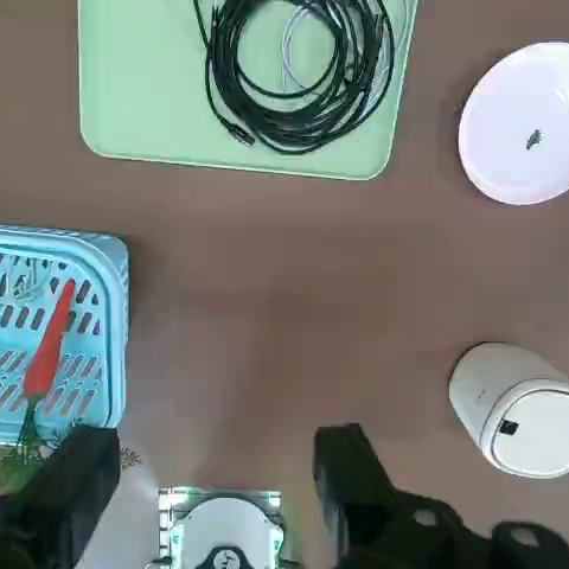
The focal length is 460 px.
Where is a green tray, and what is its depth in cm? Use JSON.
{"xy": [133, 84], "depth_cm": 54.2}
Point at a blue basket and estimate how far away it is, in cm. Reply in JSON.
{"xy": [109, 345], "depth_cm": 45.5}
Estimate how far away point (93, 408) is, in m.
0.53
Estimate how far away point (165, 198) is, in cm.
58.5
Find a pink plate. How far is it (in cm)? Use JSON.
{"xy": [537, 122], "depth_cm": 55.4}
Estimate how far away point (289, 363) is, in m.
0.66
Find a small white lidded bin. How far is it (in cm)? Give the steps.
Position in the image: (524, 408)
Edges: (487, 458), (551, 367)
Size in pixels = sqrt((551 - 487)^2 + (458 - 367)^2) = 111 px
Physical size ≈ 13.9 cm
Distance = focal length * physical size / size in pixels = 460 * 13.9 / 111 = 57.6 cm
